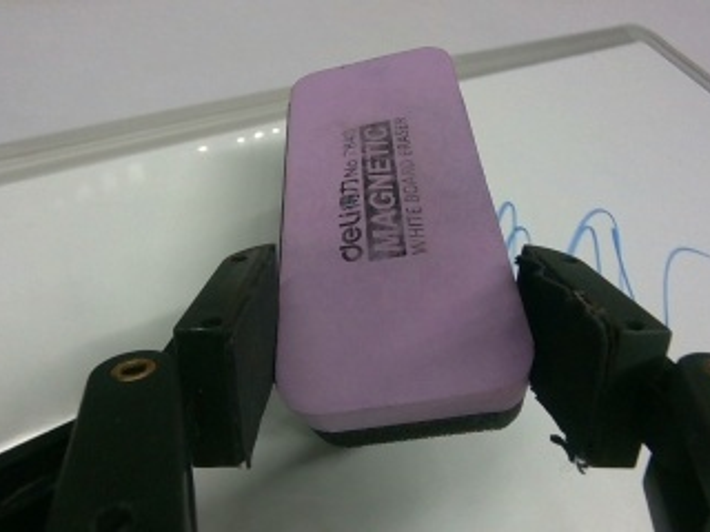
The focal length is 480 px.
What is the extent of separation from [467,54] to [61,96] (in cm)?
20.0

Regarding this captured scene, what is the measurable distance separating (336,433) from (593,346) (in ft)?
0.148

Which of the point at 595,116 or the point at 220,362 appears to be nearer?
the point at 220,362

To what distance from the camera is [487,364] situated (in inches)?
3.14

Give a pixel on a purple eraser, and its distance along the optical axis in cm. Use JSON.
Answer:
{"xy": [393, 238], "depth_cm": 9.4}

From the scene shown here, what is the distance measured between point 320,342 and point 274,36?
0.215m

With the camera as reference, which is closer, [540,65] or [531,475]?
[531,475]

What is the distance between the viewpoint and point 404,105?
118mm

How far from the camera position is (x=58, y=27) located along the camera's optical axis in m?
0.219

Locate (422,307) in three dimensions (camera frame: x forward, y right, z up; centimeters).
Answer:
(8.6, 1.2, -0.7)

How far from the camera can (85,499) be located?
4.6cm

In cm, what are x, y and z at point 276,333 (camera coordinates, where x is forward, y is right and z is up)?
(8.9, -1.4, -1.2)

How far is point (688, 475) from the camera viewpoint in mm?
61

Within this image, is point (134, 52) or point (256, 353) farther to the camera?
point (134, 52)

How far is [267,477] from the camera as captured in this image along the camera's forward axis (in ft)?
0.414

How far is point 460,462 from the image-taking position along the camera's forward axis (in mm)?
140

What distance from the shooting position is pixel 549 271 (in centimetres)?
8.5

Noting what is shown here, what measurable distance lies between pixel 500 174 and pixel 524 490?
13.2 centimetres
